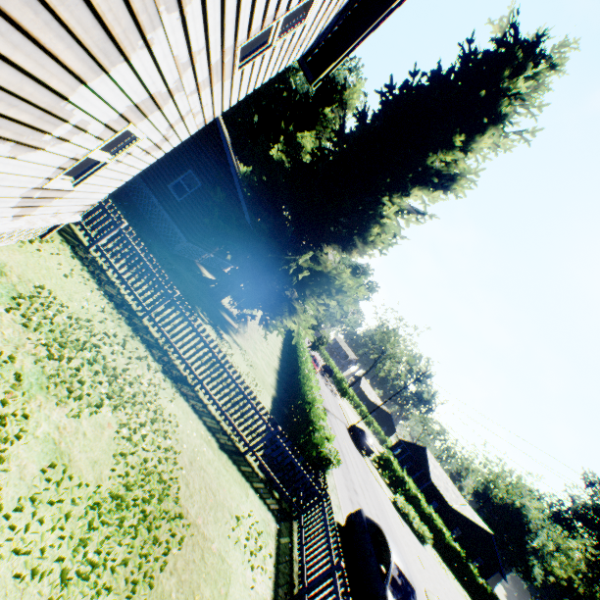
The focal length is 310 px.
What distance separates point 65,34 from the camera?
2366 millimetres

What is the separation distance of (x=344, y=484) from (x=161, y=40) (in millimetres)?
19976

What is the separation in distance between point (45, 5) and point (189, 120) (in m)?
4.62

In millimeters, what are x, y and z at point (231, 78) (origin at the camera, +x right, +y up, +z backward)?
(-1238, 4011, -5717)

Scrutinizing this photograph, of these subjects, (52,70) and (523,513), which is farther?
(523,513)

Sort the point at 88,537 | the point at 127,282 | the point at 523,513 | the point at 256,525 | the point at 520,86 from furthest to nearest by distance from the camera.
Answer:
the point at 523,513
the point at 520,86
the point at 127,282
the point at 256,525
the point at 88,537

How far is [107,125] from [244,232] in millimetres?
14840

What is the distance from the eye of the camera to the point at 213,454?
307 inches

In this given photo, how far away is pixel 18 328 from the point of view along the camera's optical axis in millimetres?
5124

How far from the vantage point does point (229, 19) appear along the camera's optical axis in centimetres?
374

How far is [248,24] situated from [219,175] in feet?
45.3

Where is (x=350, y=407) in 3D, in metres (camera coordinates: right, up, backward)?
(10.77, -22.96, -66.85)

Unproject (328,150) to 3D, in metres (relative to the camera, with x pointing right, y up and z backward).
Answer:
(1.63, 8.46, -17.79)

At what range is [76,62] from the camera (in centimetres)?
271

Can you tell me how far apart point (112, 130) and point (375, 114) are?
1771cm

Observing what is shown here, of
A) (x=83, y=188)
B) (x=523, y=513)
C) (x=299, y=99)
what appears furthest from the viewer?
(x=523, y=513)

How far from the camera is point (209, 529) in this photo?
597cm

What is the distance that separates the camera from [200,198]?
56.8 ft

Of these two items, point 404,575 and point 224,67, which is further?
point 404,575

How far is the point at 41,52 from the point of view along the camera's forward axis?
7.78ft

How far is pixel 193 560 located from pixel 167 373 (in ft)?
14.2

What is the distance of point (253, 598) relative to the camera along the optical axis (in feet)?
19.1

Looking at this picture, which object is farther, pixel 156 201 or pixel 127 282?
pixel 156 201
